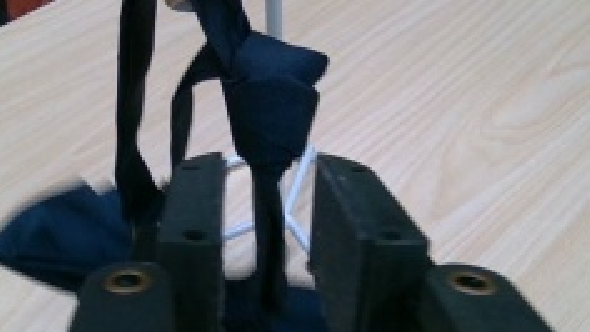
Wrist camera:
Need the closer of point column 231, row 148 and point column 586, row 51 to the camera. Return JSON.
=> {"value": "point column 231, row 148"}
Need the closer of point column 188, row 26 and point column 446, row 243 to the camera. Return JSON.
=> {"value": "point column 446, row 243"}
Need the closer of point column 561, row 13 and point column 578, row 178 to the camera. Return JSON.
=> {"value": "point column 578, row 178"}
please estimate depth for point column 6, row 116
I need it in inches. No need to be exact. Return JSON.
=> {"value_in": 14}
